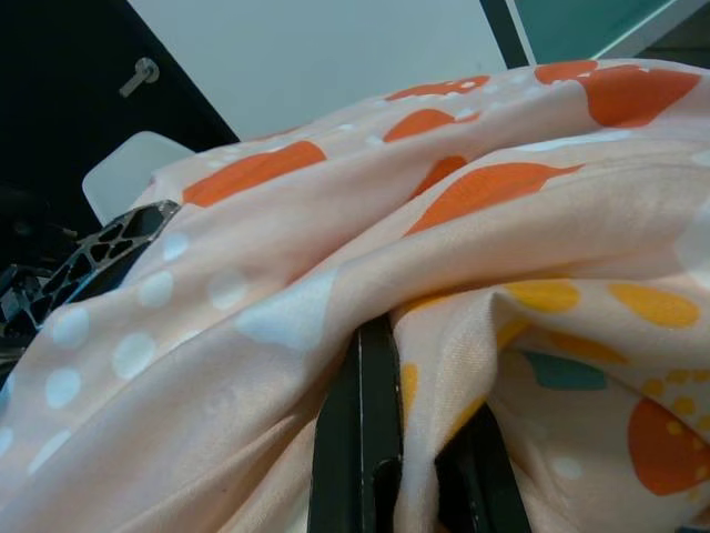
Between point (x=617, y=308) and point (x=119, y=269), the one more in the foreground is point (x=617, y=308).
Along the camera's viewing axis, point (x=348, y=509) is 6 centimeters out.
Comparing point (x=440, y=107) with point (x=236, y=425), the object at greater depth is point (x=440, y=107).
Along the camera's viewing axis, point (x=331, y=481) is 6 centimeters out.
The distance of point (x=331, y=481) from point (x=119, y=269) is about 12 centimeters.
